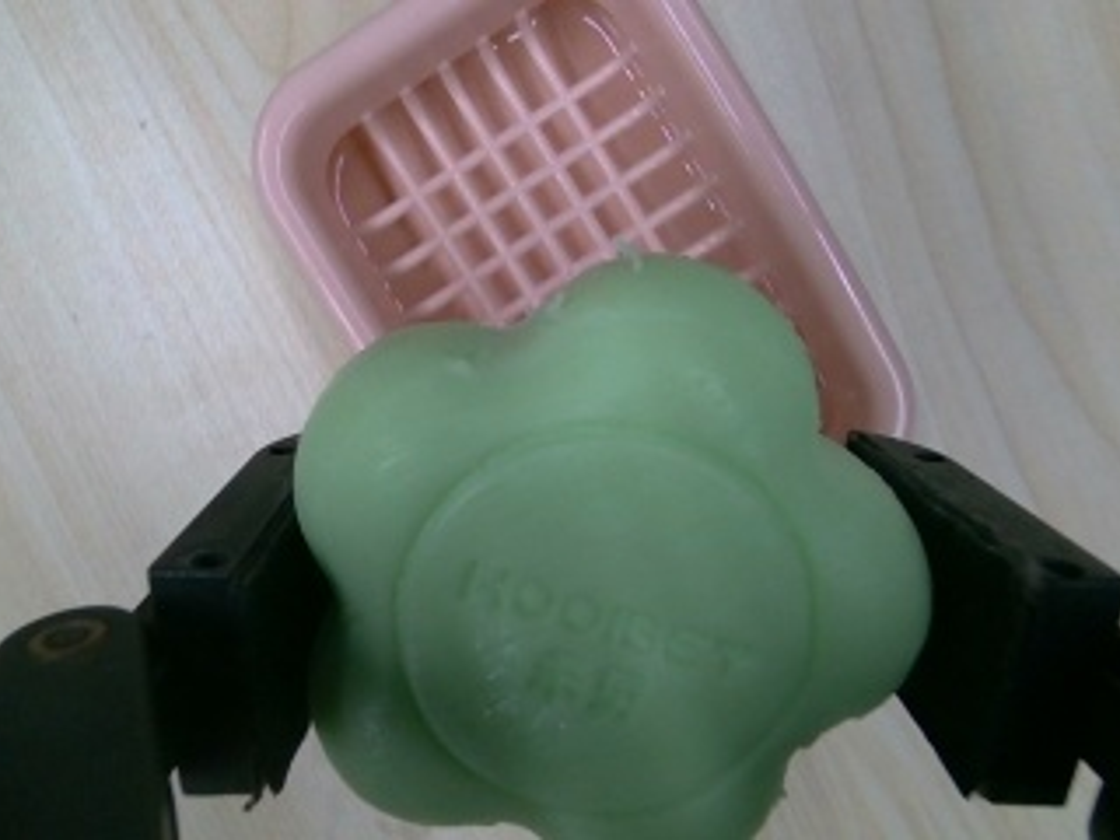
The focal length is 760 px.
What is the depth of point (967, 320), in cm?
17.0
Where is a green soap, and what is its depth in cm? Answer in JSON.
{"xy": [624, 565], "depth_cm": 6.5}
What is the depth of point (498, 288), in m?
0.163
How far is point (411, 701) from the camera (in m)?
0.071
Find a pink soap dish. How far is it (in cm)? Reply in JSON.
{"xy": [505, 134], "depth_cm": 15.7}
